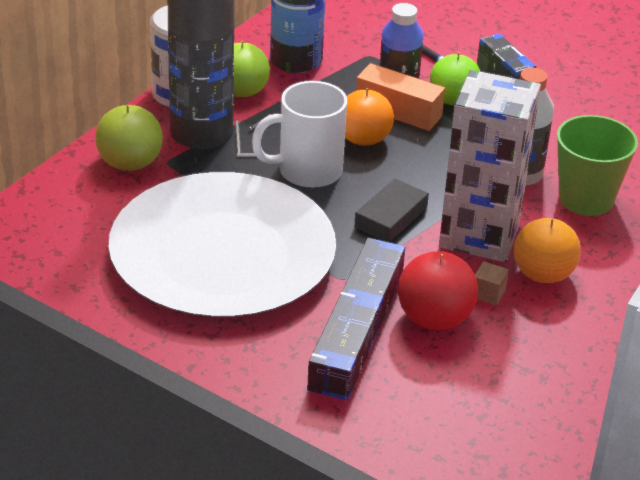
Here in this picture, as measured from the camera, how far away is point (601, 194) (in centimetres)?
179.7

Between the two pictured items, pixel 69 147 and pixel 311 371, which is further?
pixel 69 147

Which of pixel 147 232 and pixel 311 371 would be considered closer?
pixel 311 371

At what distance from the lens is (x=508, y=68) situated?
1.946 m

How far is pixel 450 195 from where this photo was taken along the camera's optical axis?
1717 mm

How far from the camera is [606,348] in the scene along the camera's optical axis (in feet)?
5.411

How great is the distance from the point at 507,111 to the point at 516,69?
0.310 m

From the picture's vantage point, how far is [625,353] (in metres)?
1.262

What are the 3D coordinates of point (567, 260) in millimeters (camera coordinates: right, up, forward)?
(262, -22, 1688)

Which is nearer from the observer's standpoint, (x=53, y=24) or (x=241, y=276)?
(x=241, y=276)

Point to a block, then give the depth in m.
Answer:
[405,95], 1.927 m

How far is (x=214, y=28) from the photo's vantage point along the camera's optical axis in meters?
1.790

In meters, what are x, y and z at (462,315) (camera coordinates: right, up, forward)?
(0.145, -0.077, 1.628)

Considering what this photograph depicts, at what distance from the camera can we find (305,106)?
185.5cm

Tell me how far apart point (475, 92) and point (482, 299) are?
22.0 cm

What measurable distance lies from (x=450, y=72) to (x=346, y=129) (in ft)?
0.528

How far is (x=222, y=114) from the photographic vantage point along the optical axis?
1871mm

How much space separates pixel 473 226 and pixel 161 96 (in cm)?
44.7
